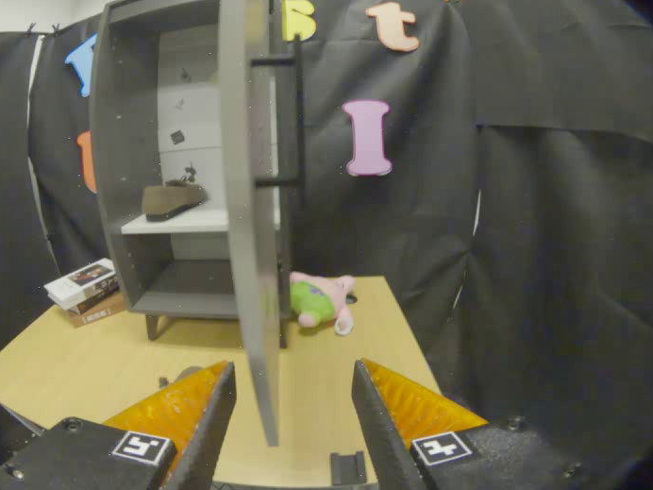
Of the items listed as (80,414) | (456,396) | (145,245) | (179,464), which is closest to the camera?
(179,464)

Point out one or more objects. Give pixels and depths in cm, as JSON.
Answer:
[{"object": "wooden table", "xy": [83, 363], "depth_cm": 52.3}]

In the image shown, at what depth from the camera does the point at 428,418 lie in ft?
0.297

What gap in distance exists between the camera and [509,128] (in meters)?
0.865

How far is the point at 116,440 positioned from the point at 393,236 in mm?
1208

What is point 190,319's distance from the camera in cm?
79.5

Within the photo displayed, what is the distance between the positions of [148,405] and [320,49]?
4.029 feet

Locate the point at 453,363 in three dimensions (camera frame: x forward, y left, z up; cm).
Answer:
(131.6, -63.4, -64.4)

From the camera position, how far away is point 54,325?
26.05 inches

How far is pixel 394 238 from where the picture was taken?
3.989 feet

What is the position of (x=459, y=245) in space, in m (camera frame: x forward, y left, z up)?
(1.227, -0.563, -0.001)

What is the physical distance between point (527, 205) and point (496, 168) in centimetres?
21.3

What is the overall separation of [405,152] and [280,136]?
0.719 metres

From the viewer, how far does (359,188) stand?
1.130 m

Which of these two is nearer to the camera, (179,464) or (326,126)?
(179,464)

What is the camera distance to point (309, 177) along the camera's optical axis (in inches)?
43.17

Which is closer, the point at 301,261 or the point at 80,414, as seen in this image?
the point at 80,414

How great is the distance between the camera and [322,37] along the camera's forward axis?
0.906m
